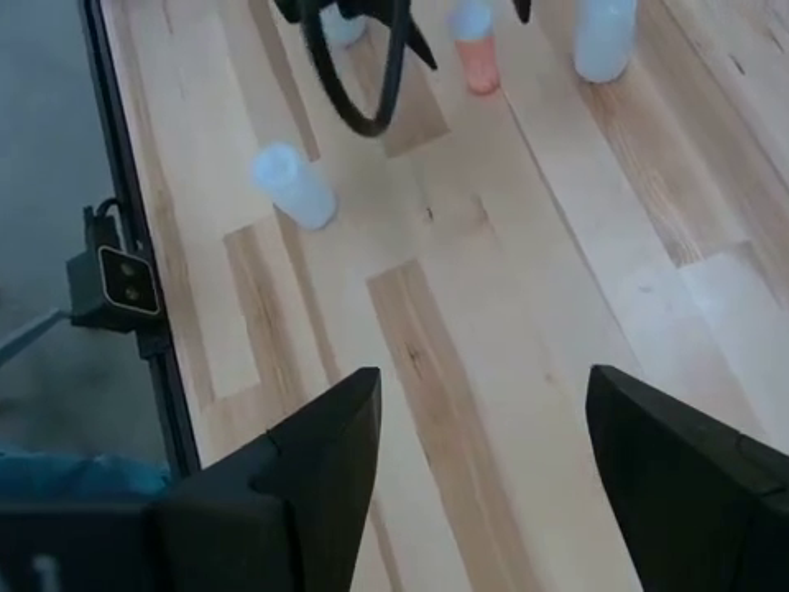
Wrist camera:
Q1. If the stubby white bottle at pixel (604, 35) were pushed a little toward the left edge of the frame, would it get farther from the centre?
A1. No.

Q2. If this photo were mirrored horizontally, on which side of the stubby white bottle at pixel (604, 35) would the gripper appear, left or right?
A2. Right.

